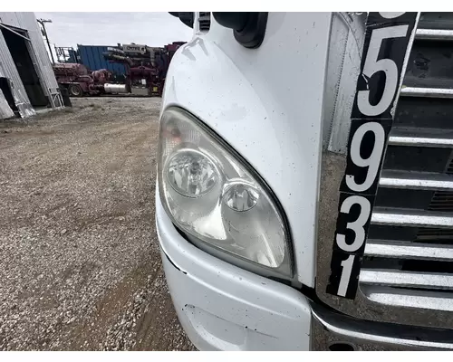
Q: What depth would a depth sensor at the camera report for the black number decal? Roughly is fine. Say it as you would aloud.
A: seventy-one centimetres
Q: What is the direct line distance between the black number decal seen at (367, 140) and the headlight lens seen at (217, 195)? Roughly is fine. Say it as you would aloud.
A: thirty-nine centimetres
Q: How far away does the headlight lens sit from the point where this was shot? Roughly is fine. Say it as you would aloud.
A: eighty-five centimetres
